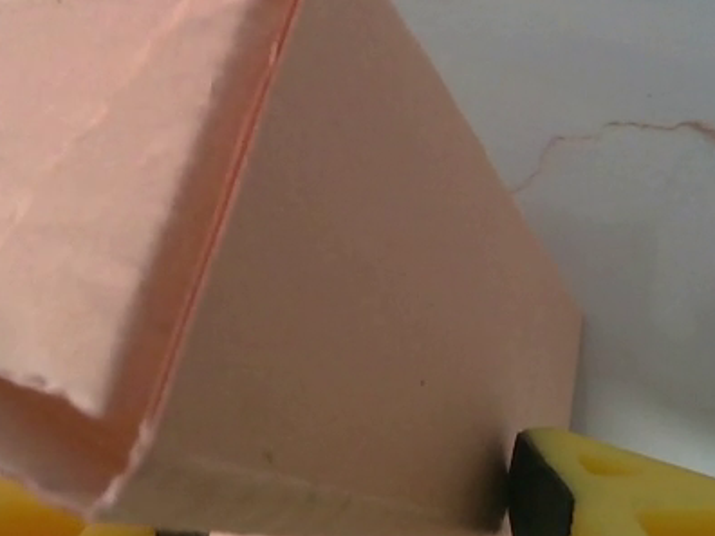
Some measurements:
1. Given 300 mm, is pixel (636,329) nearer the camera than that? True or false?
True
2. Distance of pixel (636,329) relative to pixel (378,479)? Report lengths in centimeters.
7.5 cm
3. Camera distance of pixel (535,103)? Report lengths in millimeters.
138 mm
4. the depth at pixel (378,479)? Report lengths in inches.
2.8 in
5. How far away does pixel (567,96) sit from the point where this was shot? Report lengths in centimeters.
13.5 cm
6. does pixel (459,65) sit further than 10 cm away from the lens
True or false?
True
